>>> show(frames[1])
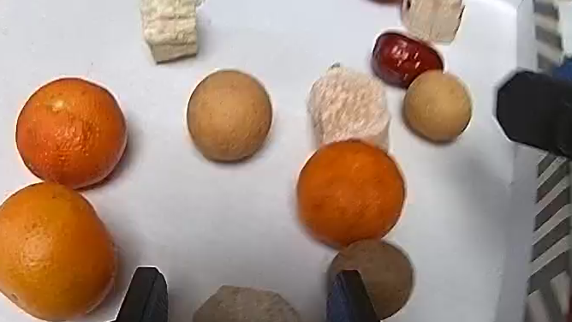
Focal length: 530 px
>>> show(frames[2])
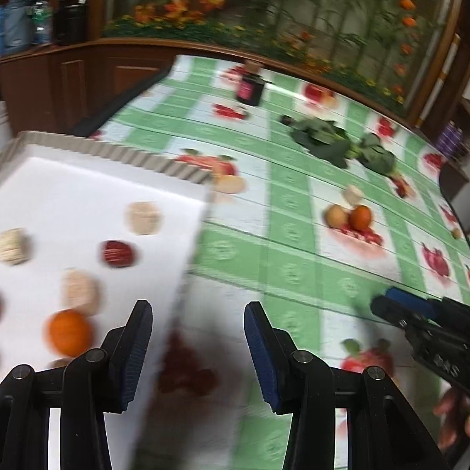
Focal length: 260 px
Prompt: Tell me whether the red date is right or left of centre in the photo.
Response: left

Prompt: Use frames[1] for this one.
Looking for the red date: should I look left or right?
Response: right

